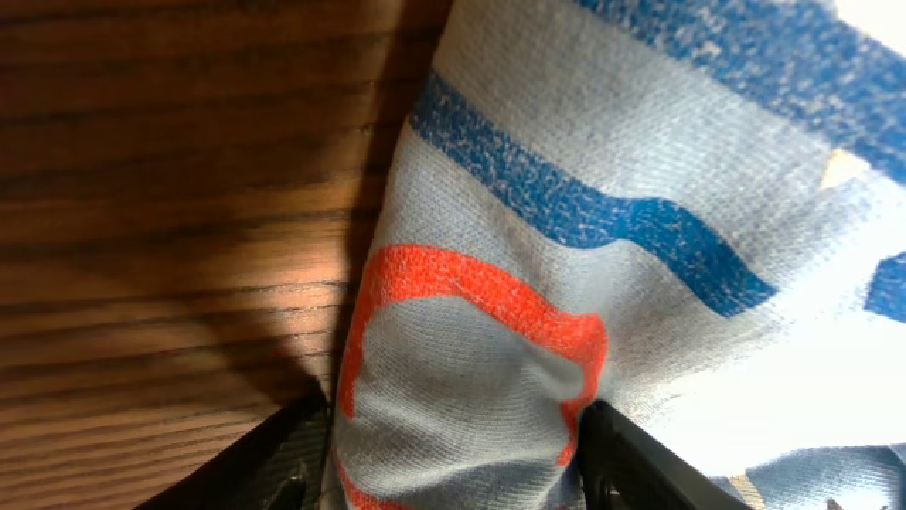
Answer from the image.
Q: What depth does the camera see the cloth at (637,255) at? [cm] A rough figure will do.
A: About 7 cm.
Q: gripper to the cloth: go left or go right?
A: It's right for the cloth.
